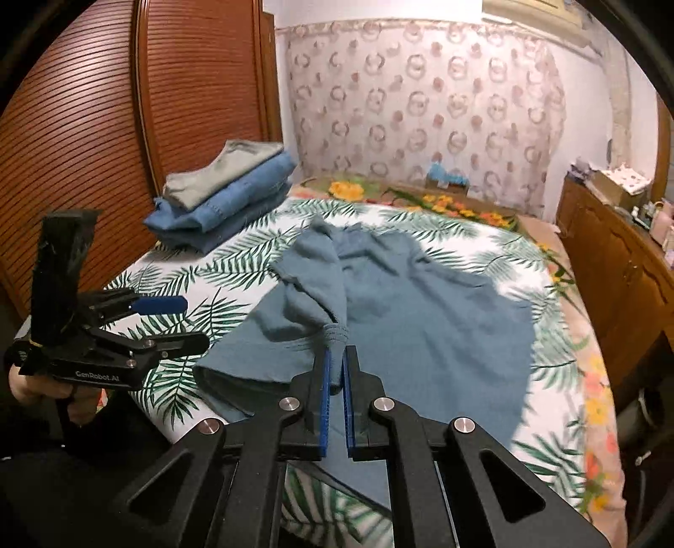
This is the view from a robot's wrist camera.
Check which of the point at <243, 254> and the point at <286, 134> is farther from the camera. Answer in a sentence. In this photo, of the point at <243, 254> and the point at <286, 134>, the more distant one is the point at <286, 134>.
Which has the larger depth value, the point at <122, 183> or the point at <322, 262>? Answer in a sentence. Of the point at <122, 183> and the point at <322, 262>, the one sitting further away is the point at <122, 183>.
Which of these two is further from the camera: the point at <486, 325>, the point at <191, 297>? Answer in a sentence. Between the point at <486, 325> and the point at <191, 297>, the one lying at greater depth is the point at <191, 297>.
Compute the norm of the vector from the point at <191, 297> to the point at <195, 323>. No need to be exact. Answer in a sentence. From the point at <191, 297> to the point at <195, 323> it is 5 centimetres.
